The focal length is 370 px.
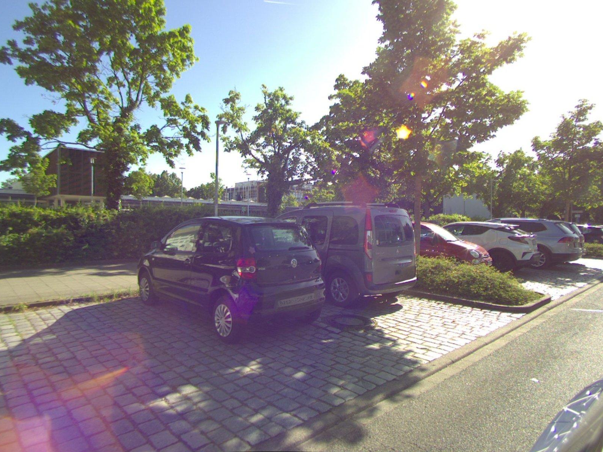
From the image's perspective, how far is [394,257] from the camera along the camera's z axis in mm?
6762

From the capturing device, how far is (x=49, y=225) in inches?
418

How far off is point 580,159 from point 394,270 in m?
16.2

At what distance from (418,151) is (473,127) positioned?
4.36 ft

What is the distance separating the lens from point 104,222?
10569 millimetres

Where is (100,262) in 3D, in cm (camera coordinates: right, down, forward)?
(-577, 101, 1033)

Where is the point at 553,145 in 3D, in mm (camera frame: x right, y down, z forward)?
(12079, -3737, 18903)

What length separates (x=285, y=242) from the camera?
207 inches

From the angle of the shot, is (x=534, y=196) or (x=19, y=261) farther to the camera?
(x=534, y=196)

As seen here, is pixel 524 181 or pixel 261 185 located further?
pixel 524 181

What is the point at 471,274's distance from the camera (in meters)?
7.88

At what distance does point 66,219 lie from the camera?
1038cm

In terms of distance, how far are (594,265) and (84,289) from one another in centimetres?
1600

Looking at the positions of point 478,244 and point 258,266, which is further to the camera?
point 478,244

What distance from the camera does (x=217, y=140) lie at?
42.3 ft

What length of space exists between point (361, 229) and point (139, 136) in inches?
384

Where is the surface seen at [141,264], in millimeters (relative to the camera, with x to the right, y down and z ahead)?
(-2841, 665, 6450)

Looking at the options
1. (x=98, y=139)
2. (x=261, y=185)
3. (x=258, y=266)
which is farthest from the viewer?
(x=261, y=185)

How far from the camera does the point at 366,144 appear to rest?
2076 cm

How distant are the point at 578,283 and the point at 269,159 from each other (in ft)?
34.1

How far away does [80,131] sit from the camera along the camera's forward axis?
11.0 metres

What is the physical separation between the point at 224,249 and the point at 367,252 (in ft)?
8.60

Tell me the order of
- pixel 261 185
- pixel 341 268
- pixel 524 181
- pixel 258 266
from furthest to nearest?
pixel 524 181 > pixel 261 185 > pixel 341 268 > pixel 258 266
